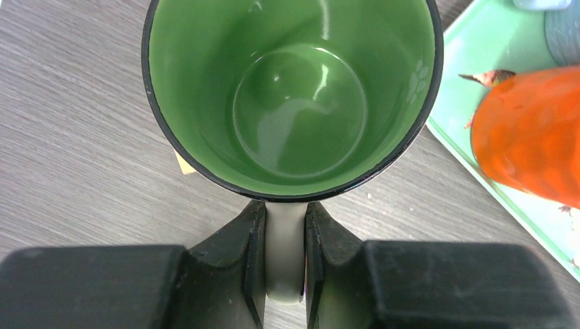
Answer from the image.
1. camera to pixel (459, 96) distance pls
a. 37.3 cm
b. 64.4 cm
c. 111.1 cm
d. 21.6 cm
d
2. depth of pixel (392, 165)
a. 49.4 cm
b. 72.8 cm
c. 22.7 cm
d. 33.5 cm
c
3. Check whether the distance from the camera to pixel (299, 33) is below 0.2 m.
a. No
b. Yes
b
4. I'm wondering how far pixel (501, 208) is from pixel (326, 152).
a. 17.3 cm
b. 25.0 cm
a
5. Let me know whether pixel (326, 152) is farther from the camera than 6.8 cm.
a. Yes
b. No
a
